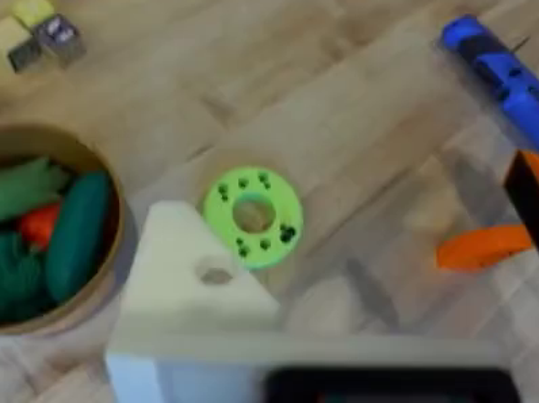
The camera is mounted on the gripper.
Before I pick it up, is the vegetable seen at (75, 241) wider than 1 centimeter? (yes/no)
Yes
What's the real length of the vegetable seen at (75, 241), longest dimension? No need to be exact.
About 9 centimeters
